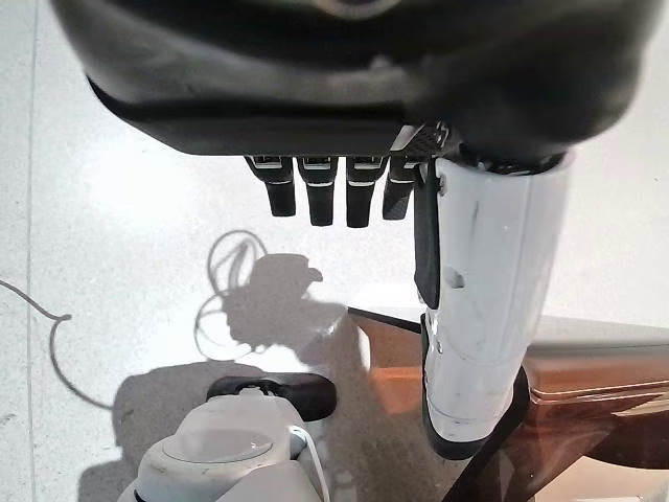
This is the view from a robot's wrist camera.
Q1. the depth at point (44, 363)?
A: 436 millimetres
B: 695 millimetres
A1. A

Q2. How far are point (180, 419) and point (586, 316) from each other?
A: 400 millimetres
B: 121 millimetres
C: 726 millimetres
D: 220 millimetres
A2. C

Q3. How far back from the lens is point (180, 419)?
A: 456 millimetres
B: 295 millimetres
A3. A

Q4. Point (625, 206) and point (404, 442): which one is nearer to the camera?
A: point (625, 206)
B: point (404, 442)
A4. B

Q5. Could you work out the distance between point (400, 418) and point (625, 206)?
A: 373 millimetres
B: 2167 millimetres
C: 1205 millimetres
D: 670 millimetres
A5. D

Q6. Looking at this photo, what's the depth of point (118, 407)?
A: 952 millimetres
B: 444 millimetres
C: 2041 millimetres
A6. B

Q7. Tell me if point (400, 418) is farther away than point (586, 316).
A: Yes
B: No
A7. B

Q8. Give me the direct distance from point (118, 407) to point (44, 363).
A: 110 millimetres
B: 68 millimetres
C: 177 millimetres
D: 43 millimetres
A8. A

